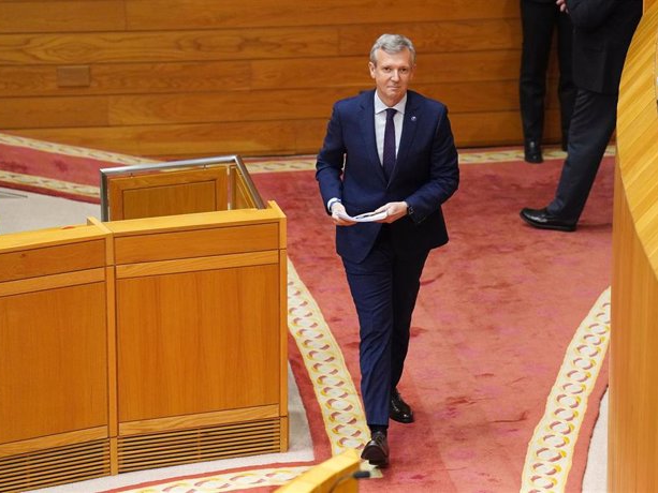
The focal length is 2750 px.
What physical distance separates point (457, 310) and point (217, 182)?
1465 mm

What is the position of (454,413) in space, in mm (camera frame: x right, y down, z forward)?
(410, 545, 8983)

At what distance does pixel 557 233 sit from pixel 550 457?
4.24m

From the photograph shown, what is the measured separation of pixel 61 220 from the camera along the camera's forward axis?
1302cm

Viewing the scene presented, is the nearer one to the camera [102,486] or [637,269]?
[637,269]

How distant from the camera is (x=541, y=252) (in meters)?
12.0

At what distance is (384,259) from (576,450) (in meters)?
0.86

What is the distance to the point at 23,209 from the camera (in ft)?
43.4

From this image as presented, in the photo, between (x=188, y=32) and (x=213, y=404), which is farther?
(x=188, y=32)

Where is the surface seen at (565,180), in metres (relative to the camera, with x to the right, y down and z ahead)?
(1.06, -0.30, 12.40)

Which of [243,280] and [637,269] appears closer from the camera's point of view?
[637,269]

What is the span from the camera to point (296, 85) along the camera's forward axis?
14782 mm

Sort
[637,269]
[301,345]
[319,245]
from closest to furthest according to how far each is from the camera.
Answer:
1. [637,269]
2. [301,345]
3. [319,245]

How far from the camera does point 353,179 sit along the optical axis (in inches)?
323

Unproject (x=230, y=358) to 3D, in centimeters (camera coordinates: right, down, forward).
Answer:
(-30, 34, 835)

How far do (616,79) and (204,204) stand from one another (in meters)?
2.74

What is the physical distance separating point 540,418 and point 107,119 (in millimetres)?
6151

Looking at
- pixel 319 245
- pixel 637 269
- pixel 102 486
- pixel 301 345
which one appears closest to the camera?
pixel 637 269

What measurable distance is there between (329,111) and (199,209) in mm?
5170

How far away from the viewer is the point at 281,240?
8258 mm

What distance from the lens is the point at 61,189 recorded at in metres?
13.8

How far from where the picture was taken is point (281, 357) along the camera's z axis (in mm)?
8446

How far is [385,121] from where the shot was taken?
26.6ft
